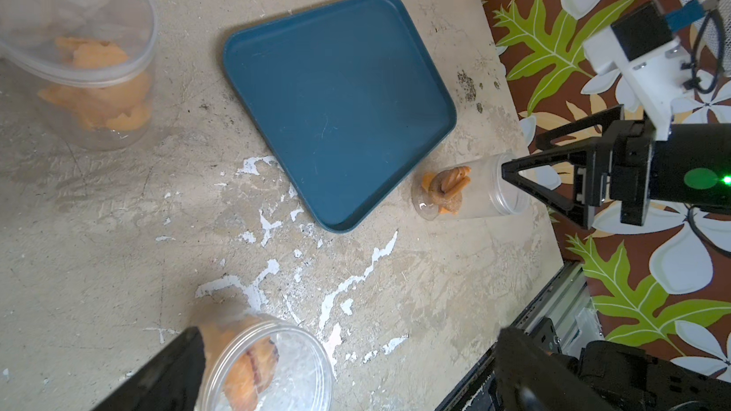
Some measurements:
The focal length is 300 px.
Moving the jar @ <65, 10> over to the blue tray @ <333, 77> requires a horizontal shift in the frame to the right.
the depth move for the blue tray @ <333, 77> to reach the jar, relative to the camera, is closer
